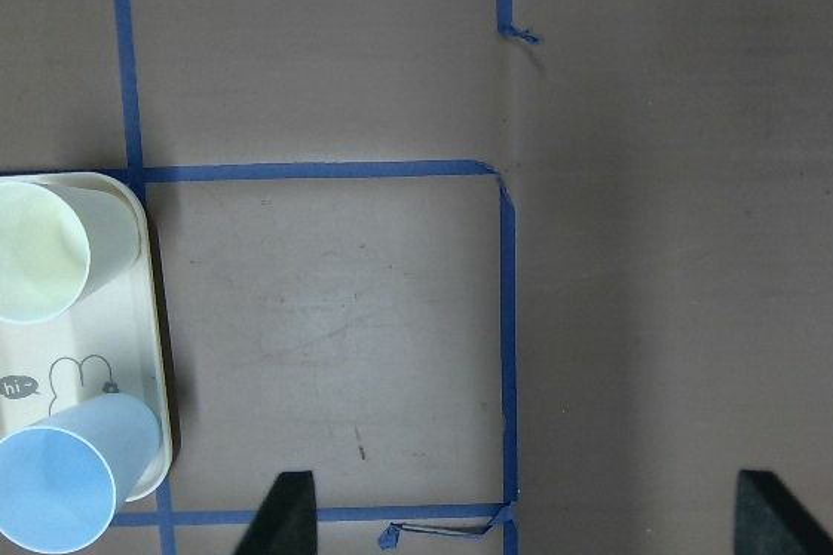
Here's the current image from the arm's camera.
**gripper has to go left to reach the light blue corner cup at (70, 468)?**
Yes

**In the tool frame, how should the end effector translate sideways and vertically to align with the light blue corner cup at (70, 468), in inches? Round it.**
11 in to the left; 5 in down

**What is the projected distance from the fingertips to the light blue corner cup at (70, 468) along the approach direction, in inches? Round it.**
11 in

